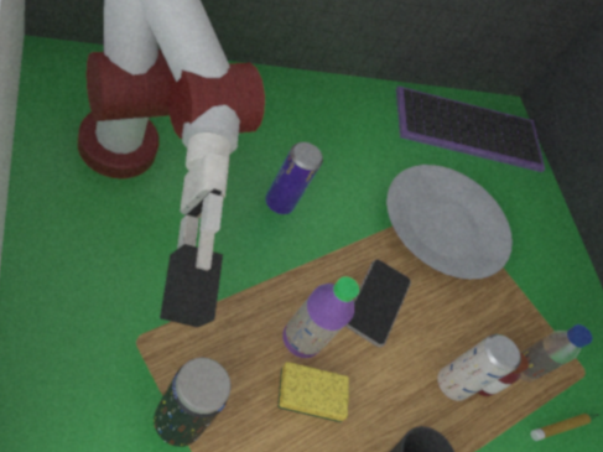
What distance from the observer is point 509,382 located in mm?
1037

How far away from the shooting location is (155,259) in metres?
1.008

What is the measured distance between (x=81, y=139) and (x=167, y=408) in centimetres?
46.6

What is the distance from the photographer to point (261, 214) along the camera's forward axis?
1.124 m

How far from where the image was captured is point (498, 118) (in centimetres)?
144.3

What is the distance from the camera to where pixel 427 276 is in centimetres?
117.4

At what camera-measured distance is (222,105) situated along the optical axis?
910 mm

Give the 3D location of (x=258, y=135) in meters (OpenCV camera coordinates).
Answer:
(-0.079, -0.162, 1.216)

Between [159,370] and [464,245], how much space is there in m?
0.595

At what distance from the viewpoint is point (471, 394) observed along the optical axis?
1.039m

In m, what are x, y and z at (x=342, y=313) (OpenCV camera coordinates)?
(0.051, 0.115, 0.911)

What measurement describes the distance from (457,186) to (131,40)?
2.202 feet

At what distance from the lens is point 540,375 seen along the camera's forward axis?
1108 millimetres

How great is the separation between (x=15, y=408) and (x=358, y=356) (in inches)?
19.58

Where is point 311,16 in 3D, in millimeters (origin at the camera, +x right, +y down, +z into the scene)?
(16, -379, 1239)

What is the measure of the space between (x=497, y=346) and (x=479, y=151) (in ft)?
1.670

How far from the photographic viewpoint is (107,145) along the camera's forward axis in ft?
3.396
